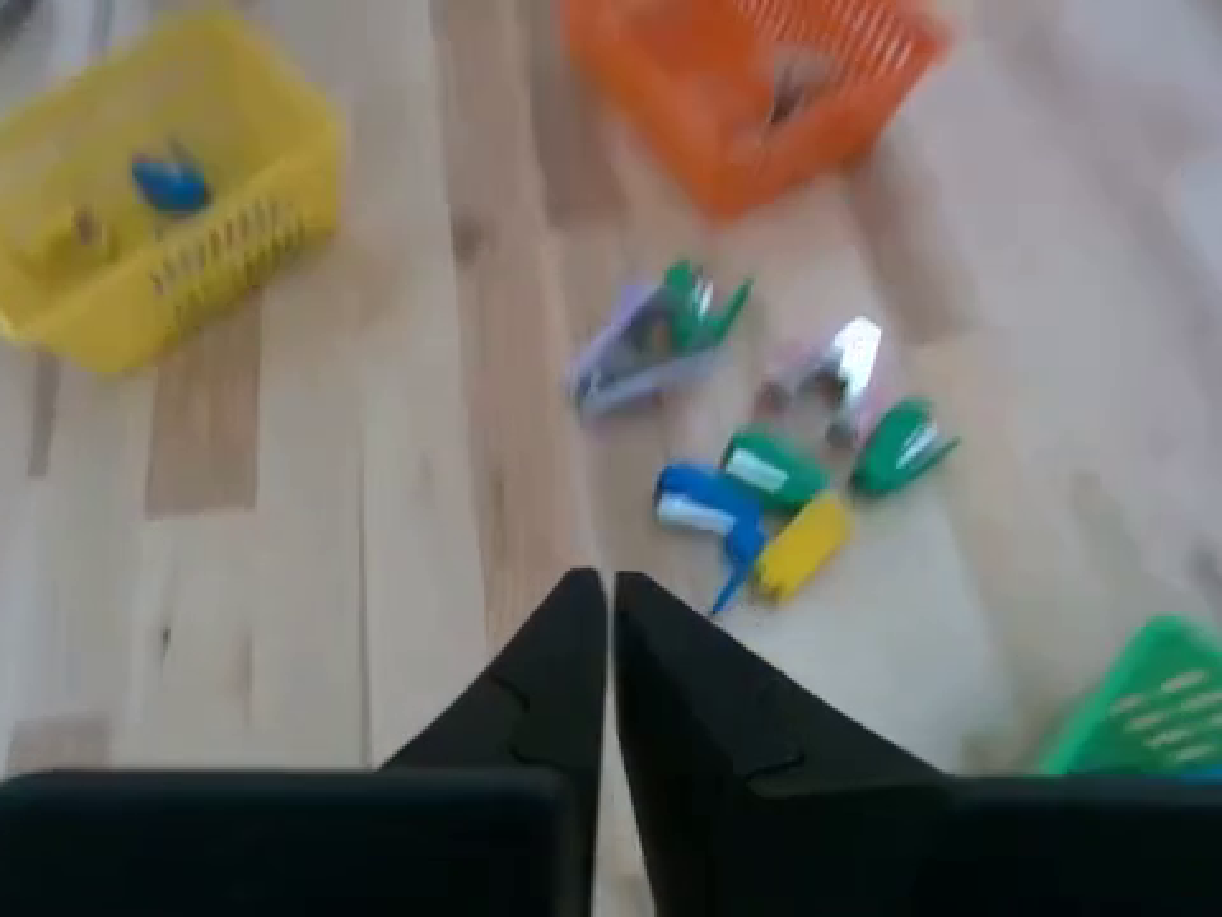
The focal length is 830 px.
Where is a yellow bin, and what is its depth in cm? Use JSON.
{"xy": [57, 263], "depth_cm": 37.4}
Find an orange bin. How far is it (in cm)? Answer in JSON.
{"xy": [686, 59], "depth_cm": 40.9}
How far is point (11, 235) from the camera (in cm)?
37.0
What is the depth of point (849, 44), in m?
0.364
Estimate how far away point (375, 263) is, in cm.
37.3
